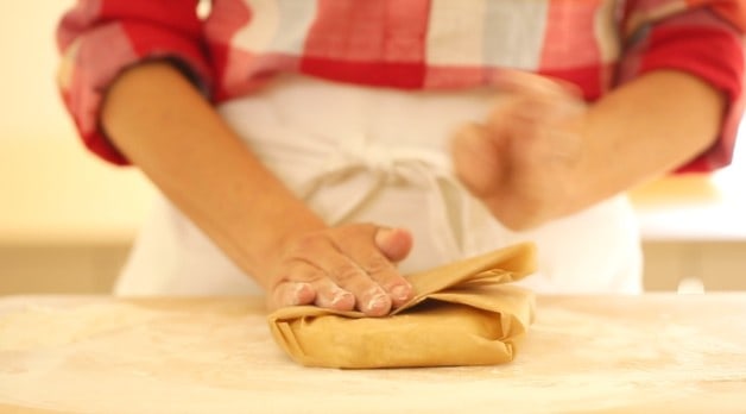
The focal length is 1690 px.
Q1. I'd like the distance from the camera to the paper wrapped package at (425, 320). (Unit: metres) Answer in JSON.
A1. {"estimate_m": 1.14}

Q2. Estimate the distance between the camera and the white apron at (379, 189). (Unit: metres) Answer in JSON.
A2. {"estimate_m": 1.42}

Q3. Give the 3D distance separating the spot at (728, 325) and the paper wrapped package at (425, 320). (Unit: metres) Answer in JSON.
A3. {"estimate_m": 0.24}

Q4. How far is the white apron at (379, 189) located from the spot at (475, 223)? (Unit: metres) Answer in JSON.
A4. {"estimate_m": 0.09}

Q5. What's the range from the camera to the spot at (170, 221)? (Unit: metres) Answer in JSON.
A5. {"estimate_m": 1.48}

Q6. Under 0.81 metres from the camera, the spot at (612, 251)? Answer in JSON.
A6. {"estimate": false}

Q7. camera to the spot at (728, 325) distance pls
(Unit: metres) Answer in JSON.
A7. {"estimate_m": 1.23}

Q8. What is the distance between the camera and the spot at (475, 223)? (Unit: metres) Answer in JSON.
A8. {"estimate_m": 1.41}

